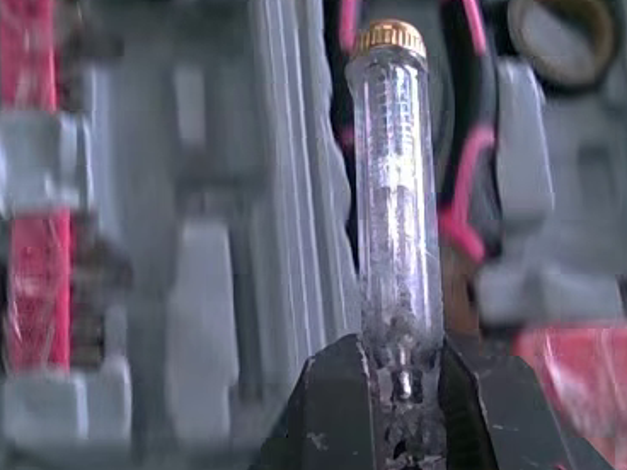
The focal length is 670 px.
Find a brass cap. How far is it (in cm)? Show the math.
Position in the image: (382, 33)
Opposite edges: (358, 36), (422, 40)
Span in the image = √((422 − 358)² + (40 − 36)²) = 64 px
Real span ≈ 1.0 cm
Depth = focal length × real span ÷ span in the image = 670 × 1.0 ÷ 64 = 10.5 cm
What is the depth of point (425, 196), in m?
0.099
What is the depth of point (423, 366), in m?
0.093
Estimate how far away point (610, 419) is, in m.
0.203
